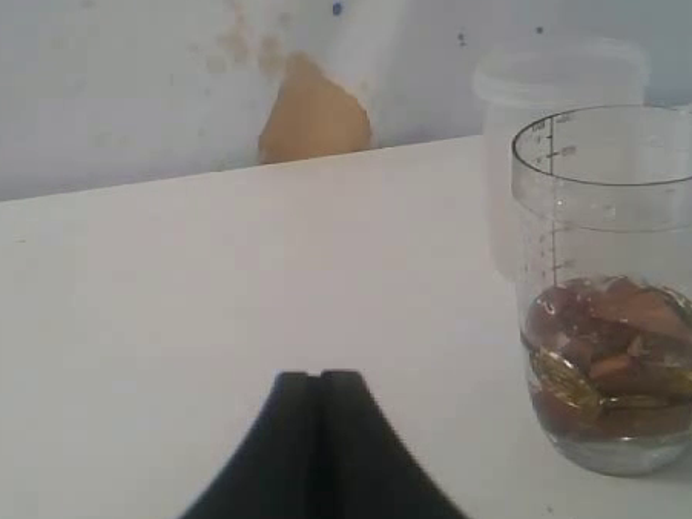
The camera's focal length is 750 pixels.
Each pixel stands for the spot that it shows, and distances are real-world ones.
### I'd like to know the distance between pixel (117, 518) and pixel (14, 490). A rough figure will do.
Approx. 63 mm.

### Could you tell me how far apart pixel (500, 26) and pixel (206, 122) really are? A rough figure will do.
Approx. 285 mm.

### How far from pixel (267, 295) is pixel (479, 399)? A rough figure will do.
Approx. 169 mm.

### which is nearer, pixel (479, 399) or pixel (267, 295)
Pixel (479, 399).

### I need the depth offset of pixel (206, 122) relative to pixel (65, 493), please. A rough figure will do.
Approx. 323 mm.

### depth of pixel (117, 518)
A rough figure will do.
Approx. 363 mm.

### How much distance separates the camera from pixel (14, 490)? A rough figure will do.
Approx. 384 mm.

